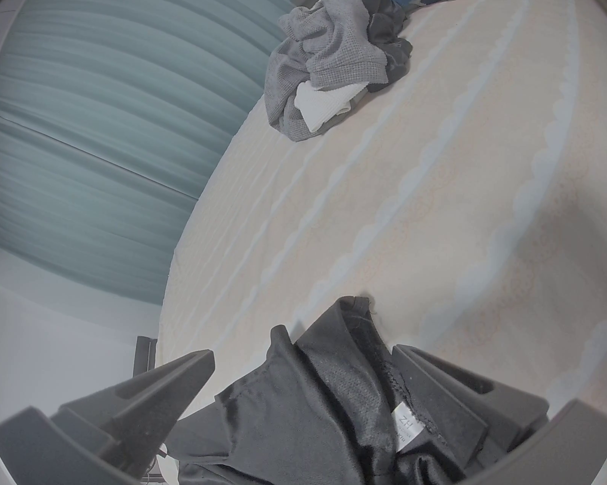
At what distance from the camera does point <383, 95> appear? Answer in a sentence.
The distance from the camera to point <383, 95> is 19 centimetres.
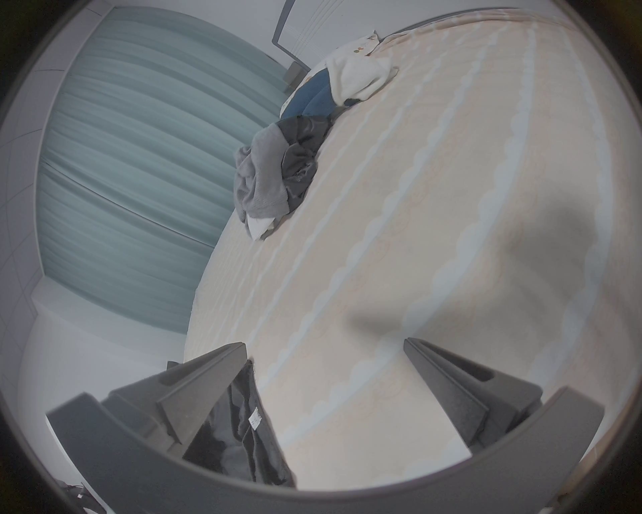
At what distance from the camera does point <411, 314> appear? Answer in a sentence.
The distance from the camera to point <411, 314> is 10 centimetres.
